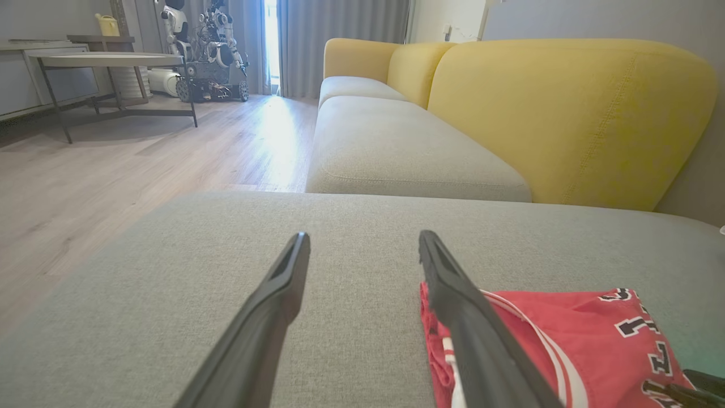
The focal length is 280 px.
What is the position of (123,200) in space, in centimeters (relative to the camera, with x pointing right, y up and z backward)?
(-95.2, 5.9, -106.8)

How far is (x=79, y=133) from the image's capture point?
1.673 m

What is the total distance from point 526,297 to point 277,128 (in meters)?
2.229

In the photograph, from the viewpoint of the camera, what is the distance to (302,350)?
0.693 feet

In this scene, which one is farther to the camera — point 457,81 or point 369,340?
point 457,81

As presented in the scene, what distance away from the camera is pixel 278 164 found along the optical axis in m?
1.559

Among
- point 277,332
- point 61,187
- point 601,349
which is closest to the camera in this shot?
point 277,332

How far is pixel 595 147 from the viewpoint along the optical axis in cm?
59.5

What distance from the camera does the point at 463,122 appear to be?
45.28 inches

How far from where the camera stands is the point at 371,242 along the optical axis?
0.332 metres

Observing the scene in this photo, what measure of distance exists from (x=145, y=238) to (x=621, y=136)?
0.879 metres

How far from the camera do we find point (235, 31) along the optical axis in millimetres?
3049

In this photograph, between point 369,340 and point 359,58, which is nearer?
point 369,340

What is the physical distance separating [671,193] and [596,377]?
0.823 m

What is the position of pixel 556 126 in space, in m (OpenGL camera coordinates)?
(0.478, 0.221, -0.669)

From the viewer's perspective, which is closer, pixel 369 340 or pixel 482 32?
pixel 369 340

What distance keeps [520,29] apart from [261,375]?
1677 mm

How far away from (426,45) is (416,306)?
1989mm

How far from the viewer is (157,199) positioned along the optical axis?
43.26 inches

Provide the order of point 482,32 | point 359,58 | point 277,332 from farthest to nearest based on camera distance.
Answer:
point 359,58
point 482,32
point 277,332

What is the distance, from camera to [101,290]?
0.831 ft

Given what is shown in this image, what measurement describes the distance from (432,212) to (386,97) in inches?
57.87

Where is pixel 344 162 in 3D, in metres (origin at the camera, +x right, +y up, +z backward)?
(-0.044, 0.127, -0.659)
